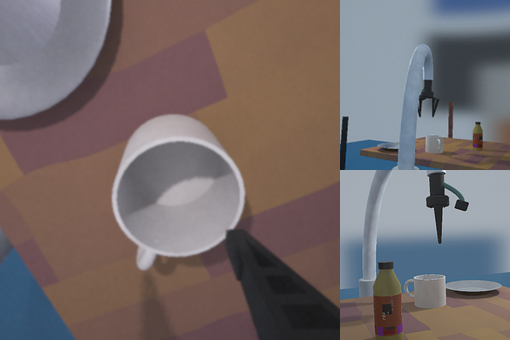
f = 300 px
What's the depth of the mug @ x=176, y=189 in this frame? Use a full sentence. The range from the camera to the mug @ x=176, y=189 is 28.7cm.
What's the distance to pixel x=86, y=144 from the camera position? Use a full sentence. Pixel x=86, y=144 sits 27.1cm from the camera.
In terms of distance from the camera, does pixel x=94, y=57 exceed pixel x=269, y=77? no
Given pixel x=99, y=144 and pixel x=87, y=69, return the one farther from the camera. Use a full sentence. Of pixel x=99, y=144 and pixel x=87, y=69, the more distant from the viewpoint is pixel x=99, y=144.
What's the camera depth reading for pixel x=175, y=17? Use a full sentence. Measured from the camera, pixel x=175, y=17 is 23.8cm away.
how far away is pixel x=29, y=283 from the camera in this shot
Use a full sentence. The distance between the lens and pixel x=29, y=283 is 129.6cm.
